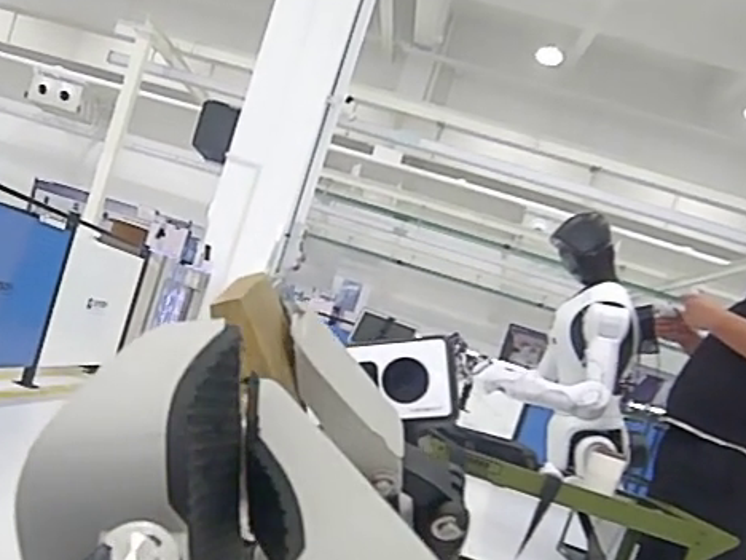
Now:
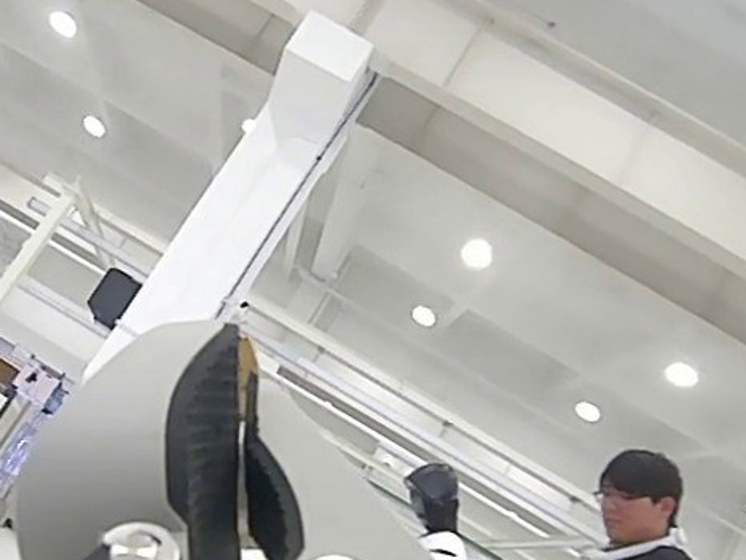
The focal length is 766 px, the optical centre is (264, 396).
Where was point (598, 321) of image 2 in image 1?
out of view
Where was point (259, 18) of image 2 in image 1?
out of view
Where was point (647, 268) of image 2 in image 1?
out of view
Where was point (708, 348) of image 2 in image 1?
out of view
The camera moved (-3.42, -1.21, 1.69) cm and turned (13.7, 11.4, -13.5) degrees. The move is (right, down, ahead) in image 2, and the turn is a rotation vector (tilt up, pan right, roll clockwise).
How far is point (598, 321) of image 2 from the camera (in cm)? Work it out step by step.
In image 1: out of view, so can't triangulate
Depth by eye ≈ 595.0 cm
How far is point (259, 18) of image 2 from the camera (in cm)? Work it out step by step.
In image 1: out of view, so can't triangulate
Depth by eye ≈ 538.2 cm
